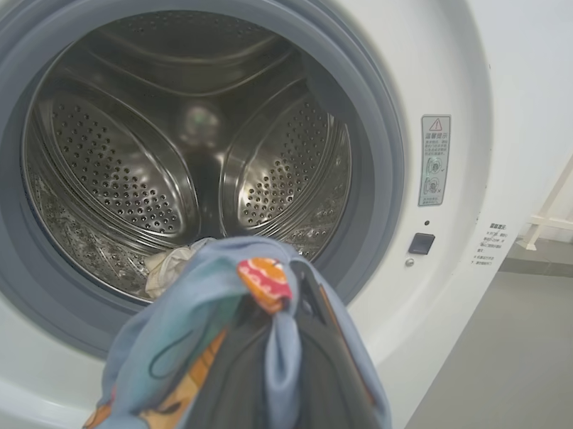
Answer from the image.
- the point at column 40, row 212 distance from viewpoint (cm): 32
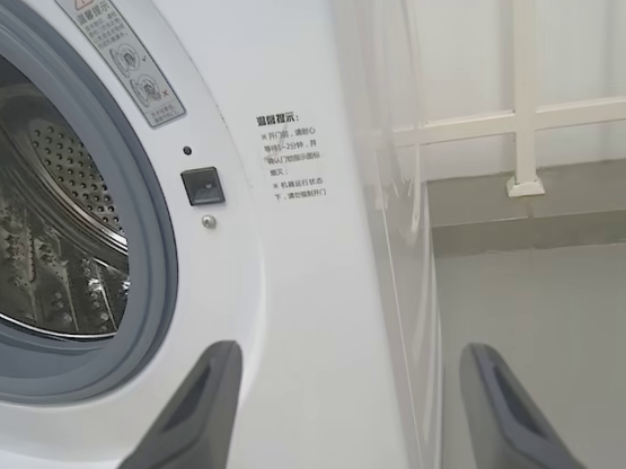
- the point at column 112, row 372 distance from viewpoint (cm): 42
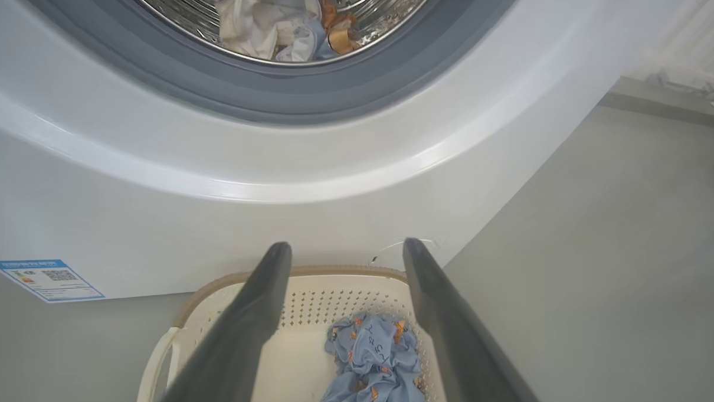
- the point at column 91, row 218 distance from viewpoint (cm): 24
